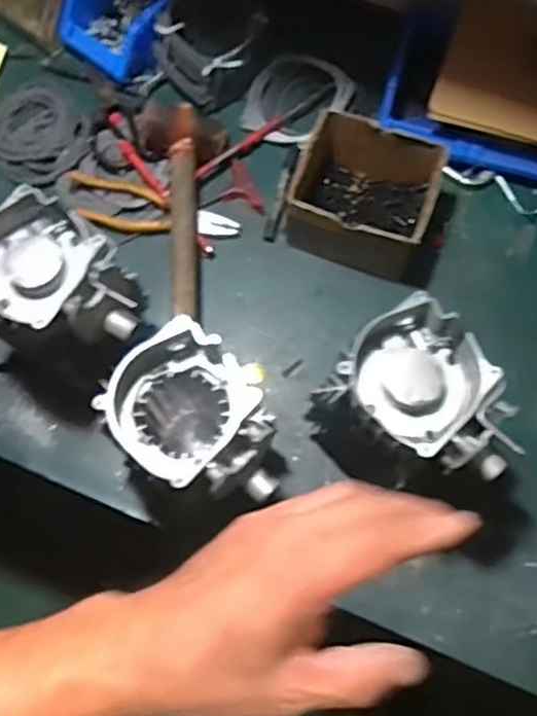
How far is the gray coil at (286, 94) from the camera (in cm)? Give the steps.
Endpoints: (245, 95), (354, 94)
Real size ≈ 14.0 cm
Size in pixels = √((354 − 245)² + (95 − 94)²) = 109 px
Focal length ≈ 670 px
Depth = focal length × real size ÷ size in pixels = 670 × 14.0 ÷ 109 = 86.1 cm
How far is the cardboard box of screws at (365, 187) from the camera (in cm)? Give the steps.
Endpoints: (284, 194), (437, 246)
Real size ≈ 18.8 cm
Size in pixels = √((437 − 284)² + (246 − 194)²) = 162 px
Depth = focal length × real size ÷ size in pixels = 670 × 18.8 ÷ 162 = 77.8 cm
